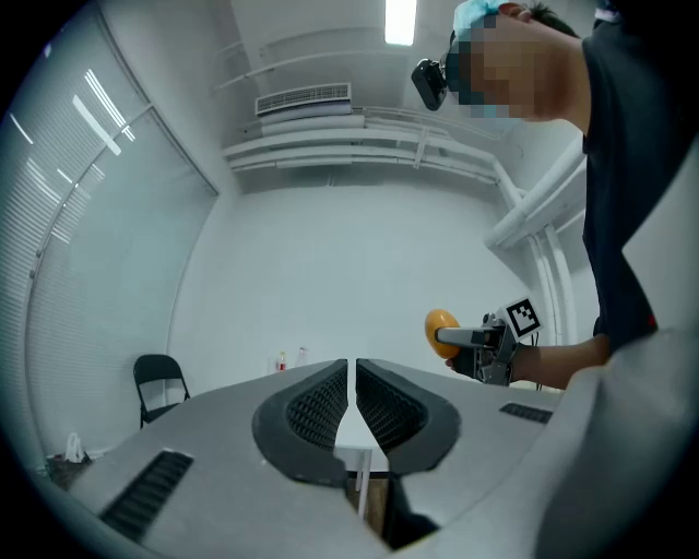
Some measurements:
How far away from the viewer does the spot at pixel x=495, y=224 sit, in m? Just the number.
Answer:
1.49
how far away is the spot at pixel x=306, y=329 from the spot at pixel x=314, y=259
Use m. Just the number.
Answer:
0.59
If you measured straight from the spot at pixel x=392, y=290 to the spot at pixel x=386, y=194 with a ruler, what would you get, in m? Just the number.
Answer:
1.07
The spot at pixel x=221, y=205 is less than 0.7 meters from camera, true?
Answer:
no
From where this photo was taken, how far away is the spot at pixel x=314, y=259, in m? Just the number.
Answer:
1.40
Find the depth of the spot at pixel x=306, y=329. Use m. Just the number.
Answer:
1.19
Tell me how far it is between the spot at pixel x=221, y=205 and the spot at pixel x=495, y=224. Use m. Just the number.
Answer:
3.10
